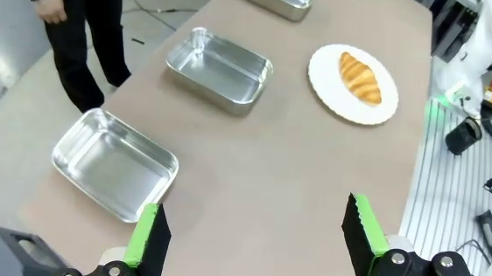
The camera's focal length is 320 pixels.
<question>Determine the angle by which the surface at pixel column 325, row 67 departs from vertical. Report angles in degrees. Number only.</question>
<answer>82</answer>
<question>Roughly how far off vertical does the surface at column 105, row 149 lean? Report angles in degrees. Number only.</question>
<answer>85</answer>
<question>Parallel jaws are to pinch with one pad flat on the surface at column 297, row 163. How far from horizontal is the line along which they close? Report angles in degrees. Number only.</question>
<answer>90</answer>
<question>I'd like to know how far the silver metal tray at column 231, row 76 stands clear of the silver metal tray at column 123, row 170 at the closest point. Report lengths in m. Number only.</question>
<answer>0.127</answer>
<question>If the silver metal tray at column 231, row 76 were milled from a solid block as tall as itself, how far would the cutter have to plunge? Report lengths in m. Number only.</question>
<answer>0.047</answer>
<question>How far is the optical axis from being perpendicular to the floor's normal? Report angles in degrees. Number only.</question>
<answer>60</answer>
